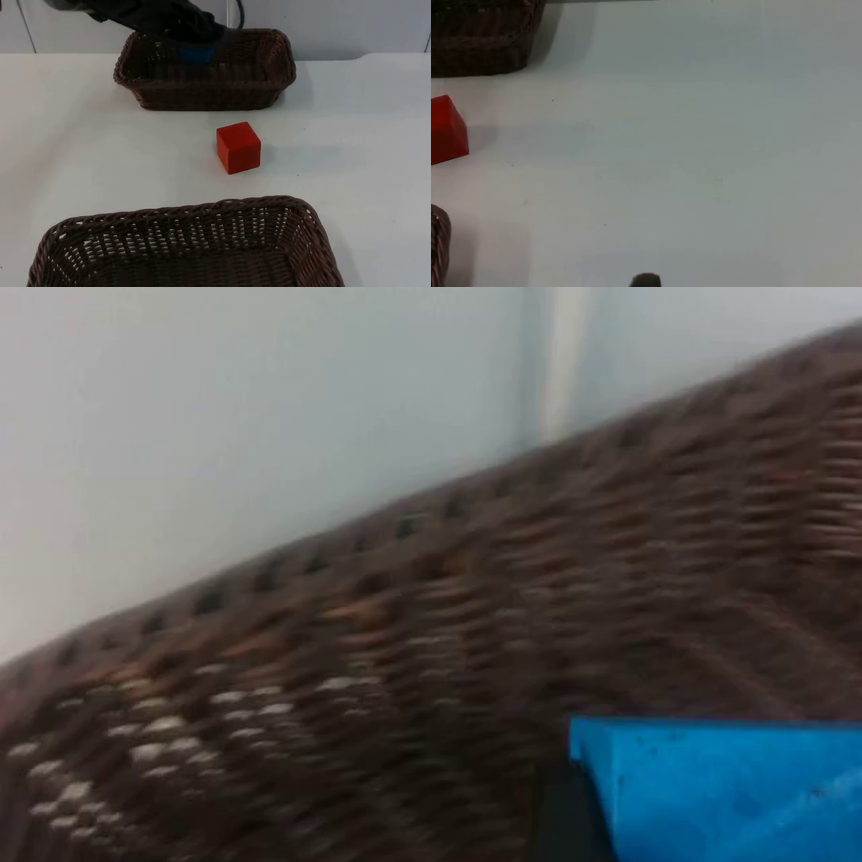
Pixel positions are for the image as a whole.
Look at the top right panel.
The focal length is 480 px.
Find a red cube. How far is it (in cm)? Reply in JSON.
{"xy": [447, 128], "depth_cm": 50.1}
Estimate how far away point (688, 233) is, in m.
0.454
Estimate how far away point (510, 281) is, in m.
0.432
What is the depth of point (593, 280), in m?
0.428
